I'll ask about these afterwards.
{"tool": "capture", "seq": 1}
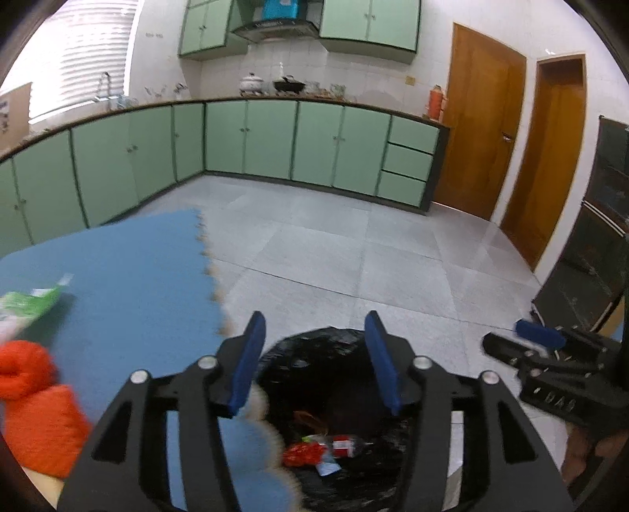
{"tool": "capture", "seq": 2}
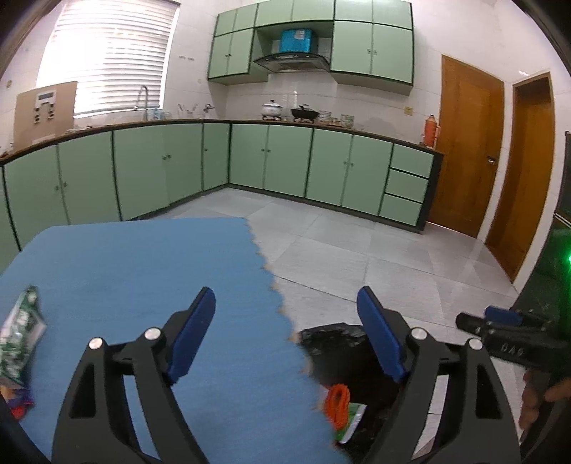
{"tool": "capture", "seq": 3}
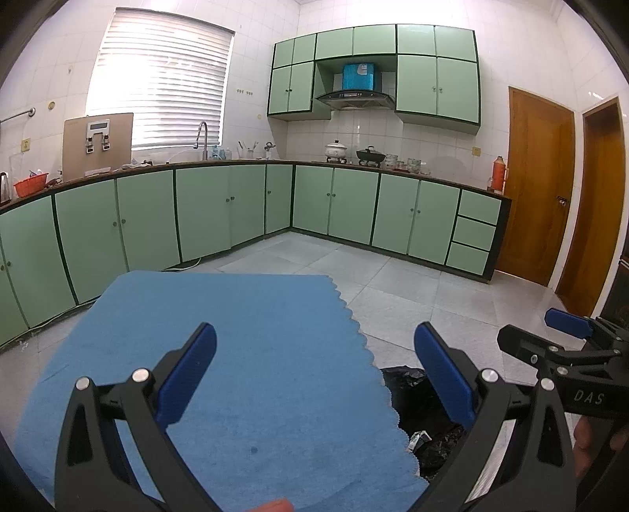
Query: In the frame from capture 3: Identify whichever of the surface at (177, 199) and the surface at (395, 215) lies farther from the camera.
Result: The surface at (395, 215)
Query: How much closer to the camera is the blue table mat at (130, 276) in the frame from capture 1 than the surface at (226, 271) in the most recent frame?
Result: 4.9 ft
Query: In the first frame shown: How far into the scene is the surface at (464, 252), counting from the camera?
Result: 4.9 ft
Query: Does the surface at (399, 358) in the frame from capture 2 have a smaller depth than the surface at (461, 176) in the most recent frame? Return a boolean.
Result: True
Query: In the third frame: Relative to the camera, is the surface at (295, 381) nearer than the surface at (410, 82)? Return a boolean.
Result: True
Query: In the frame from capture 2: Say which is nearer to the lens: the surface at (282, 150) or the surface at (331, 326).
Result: The surface at (331, 326)
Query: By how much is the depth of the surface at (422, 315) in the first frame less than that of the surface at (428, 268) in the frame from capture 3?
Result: 3.6 ft
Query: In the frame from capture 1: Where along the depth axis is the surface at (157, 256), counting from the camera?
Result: 0.8 ft
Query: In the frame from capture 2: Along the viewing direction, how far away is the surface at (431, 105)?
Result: 5.6 ft
